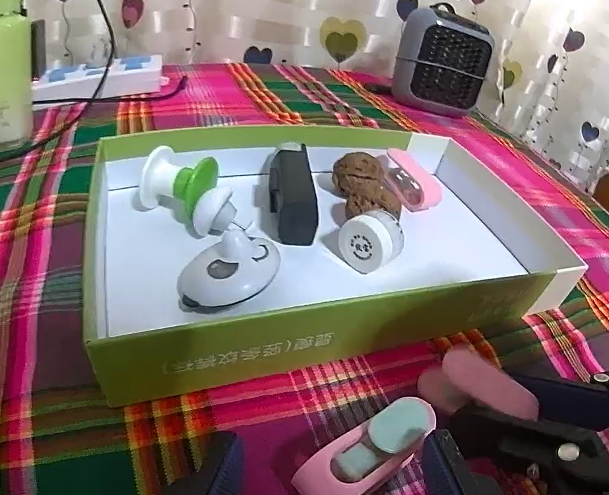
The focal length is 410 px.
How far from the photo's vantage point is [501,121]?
0.72 metres

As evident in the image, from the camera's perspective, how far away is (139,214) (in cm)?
20.5

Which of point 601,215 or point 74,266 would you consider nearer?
point 74,266

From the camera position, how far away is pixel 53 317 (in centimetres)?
14.6

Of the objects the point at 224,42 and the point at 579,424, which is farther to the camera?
the point at 224,42

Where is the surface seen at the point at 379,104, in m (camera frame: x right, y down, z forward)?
(0.083, -0.170, 0.452)

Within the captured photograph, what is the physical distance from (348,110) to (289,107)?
0.06 metres

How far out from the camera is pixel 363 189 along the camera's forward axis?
21.8 centimetres

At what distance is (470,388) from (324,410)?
0.05m

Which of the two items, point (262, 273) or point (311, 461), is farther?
point (262, 273)

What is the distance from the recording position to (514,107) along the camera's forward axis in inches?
27.65

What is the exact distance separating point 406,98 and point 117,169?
0.36m

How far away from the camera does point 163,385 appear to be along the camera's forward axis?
4.81 inches

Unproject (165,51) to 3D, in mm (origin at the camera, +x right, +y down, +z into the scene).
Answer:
(-186, -272, 483)

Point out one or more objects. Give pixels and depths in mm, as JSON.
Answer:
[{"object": "pink oblong case", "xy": [479, 383], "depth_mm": 131}, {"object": "green-and-white box", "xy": [334, 343], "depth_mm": 142}, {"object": "white round cap", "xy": [367, 239], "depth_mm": 187}, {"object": "black case", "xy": [289, 198], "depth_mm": 192}, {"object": "mint cap", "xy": [373, 455], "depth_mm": 105}, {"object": "white-green roller", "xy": [182, 191], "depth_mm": 193}]

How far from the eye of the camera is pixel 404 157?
262 mm

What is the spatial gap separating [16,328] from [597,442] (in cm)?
22.2

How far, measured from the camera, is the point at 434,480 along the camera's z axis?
8.7 centimetres
